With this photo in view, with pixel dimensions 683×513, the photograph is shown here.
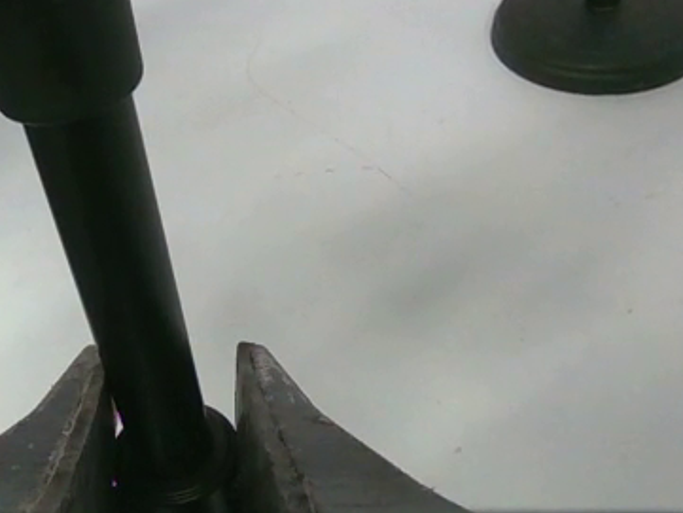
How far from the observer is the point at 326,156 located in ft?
1.431

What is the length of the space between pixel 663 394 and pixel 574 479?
0.168 ft

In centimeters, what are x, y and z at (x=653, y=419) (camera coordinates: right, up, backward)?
(11.1, -6.0, -32.3)

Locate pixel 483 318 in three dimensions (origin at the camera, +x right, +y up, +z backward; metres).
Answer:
(0.057, -0.026, -0.358)

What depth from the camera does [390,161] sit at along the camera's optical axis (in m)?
0.429

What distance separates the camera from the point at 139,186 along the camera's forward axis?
99 mm

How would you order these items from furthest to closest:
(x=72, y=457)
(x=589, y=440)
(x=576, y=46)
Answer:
(x=576, y=46) > (x=589, y=440) > (x=72, y=457)

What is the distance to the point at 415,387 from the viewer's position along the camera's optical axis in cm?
33.6

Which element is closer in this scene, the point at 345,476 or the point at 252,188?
the point at 345,476

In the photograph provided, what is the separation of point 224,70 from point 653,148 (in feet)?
0.781

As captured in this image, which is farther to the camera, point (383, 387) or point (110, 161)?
point (383, 387)

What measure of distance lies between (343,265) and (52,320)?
140 millimetres

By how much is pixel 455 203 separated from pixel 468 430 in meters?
0.124

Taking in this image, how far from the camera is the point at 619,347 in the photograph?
1.133 ft

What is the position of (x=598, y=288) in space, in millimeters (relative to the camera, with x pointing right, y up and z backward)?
(104, -14, -366)

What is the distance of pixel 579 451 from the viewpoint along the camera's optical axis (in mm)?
315

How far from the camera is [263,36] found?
518 mm

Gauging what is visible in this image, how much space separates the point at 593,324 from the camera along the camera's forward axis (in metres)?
0.354

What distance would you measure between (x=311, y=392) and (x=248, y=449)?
0.721ft

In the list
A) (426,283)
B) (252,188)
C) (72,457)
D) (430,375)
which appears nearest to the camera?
(72,457)

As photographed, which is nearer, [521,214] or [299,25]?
[521,214]

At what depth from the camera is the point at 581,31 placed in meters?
0.463

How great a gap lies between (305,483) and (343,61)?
1.410 ft
